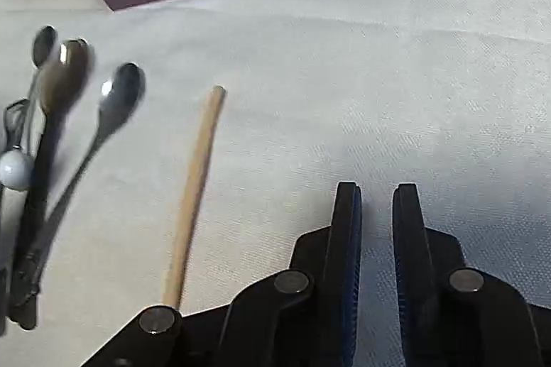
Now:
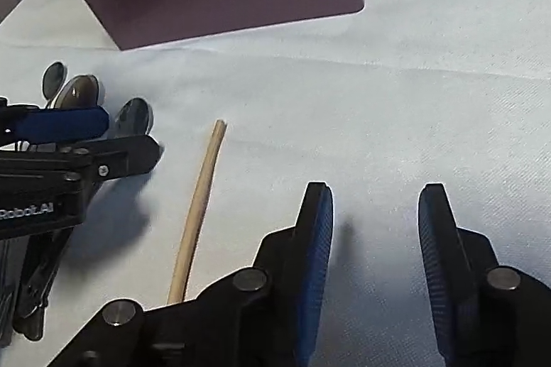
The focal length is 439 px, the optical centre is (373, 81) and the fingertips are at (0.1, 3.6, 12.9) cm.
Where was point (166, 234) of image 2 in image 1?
[161, 216]
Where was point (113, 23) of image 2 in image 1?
out of view
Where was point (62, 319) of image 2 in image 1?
[58, 309]
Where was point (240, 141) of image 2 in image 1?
[240, 110]
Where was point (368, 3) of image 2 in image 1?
out of view
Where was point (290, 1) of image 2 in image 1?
out of view
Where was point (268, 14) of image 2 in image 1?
out of view
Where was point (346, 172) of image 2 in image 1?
[357, 144]
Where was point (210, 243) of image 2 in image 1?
[209, 226]
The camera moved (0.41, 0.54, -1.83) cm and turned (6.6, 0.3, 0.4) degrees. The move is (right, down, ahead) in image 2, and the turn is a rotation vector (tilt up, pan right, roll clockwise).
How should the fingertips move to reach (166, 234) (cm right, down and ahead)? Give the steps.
Same point in image 1: (161, 216)
Lens distortion: too large to triangulate
Depth by eye ≈ 16.6 cm
Right of the camera ≈ -9.0 cm
Down from the camera ≈ 6.6 cm
From the fingertips = (right, down, depth) - fingertips = (-9.0, 6.6, 16.6) - (0.1, 3.6, 12.9) = (-9.1, 3.0, 3.7) cm
Is that point where the fingertips would close? no
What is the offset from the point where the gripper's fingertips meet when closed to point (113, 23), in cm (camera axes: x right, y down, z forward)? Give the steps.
Same point in image 1: out of view, so can't triangulate
Depth by eye ≈ 25.1 cm
Right of the camera ≈ -17.1 cm
Down from the camera ≈ -3.8 cm
From the fingertips = (right, down, depth) - fingertips = (-17.1, -3.8, 25.1) - (0.1, 3.6, 12.9) = (-17.2, -7.4, 12.2) cm
Is that point where the fingertips would close? no
